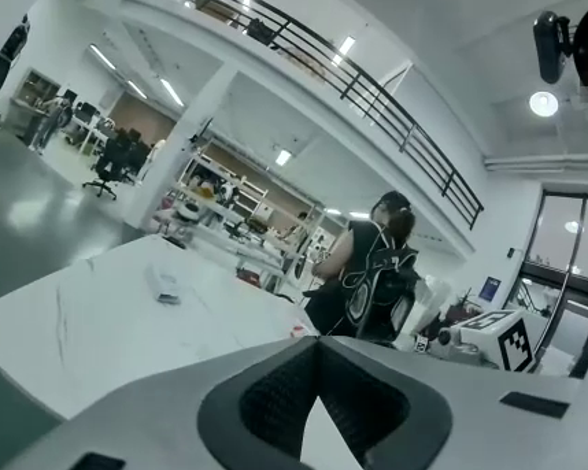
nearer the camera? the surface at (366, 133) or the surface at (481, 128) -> The surface at (366, 133).
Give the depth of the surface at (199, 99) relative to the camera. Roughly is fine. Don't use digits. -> Two hundred fifteen centimetres.
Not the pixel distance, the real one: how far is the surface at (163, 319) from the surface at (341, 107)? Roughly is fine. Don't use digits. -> Two hundred ninety-five centimetres.
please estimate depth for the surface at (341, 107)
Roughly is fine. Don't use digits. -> Two hundred forty-six centimetres.
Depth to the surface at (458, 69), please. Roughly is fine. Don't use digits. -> Two hundred fifty-nine centimetres.
